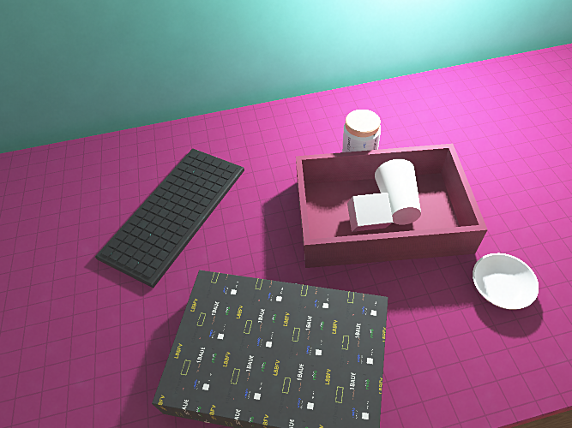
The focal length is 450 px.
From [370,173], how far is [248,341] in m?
0.414

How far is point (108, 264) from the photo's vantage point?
81.4cm

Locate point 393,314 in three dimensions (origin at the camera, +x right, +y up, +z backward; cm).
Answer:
(17.4, -16.3, -73.0)

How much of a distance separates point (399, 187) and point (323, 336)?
304 mm

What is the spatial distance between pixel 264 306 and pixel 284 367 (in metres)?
0.097

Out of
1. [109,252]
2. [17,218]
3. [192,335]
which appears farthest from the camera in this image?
[17,218]

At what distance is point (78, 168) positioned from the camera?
0.970m

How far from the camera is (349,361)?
0.631 metres

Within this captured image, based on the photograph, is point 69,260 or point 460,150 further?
point 460,150

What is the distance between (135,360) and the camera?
2.337 ft

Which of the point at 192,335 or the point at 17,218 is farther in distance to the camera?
the point at 17,218

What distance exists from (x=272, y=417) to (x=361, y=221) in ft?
1.126

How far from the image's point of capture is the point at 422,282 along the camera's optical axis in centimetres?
76.0

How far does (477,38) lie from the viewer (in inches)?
42.65

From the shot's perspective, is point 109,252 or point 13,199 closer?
point 109,252

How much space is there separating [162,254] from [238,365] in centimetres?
26.8

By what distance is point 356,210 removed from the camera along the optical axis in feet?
2.548

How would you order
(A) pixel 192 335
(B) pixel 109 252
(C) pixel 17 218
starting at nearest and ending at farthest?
1. (A) pixel 192 335
2. (B) pixel 109 252
3. (C) pixel 17 218

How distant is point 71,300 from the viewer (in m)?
0.782

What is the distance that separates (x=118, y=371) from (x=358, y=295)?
1.270 feet

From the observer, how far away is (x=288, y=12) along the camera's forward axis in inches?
36.37

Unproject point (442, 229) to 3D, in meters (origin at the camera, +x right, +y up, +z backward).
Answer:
(0.256, -0.026, -0.731)

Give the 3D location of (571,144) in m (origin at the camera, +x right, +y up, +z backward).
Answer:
(0.599, 0.146, -0.926)
